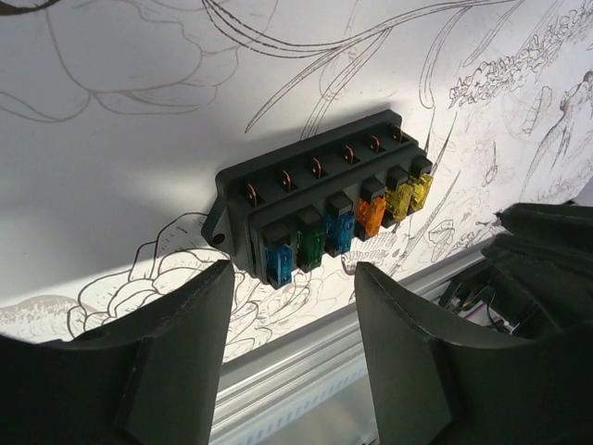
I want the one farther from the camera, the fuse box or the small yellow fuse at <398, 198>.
the small yellow fuse
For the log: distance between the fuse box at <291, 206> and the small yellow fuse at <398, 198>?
5.3 cm
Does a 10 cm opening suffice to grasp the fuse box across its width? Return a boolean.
true
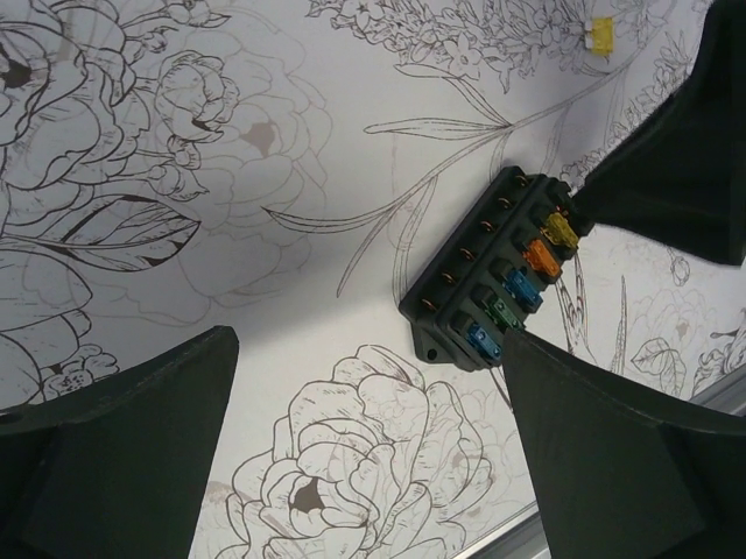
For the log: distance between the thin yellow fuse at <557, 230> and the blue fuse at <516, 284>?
3.6 cm
